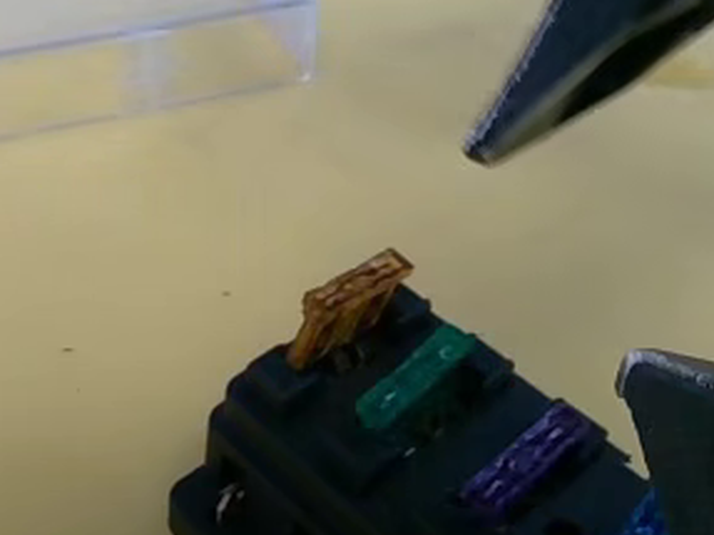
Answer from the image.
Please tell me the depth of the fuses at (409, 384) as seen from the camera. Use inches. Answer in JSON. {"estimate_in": 5.2}
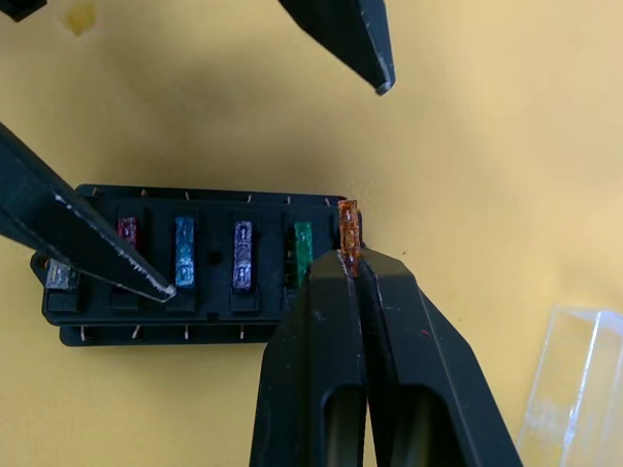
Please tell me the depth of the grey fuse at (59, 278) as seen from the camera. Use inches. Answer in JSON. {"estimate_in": 4.3}
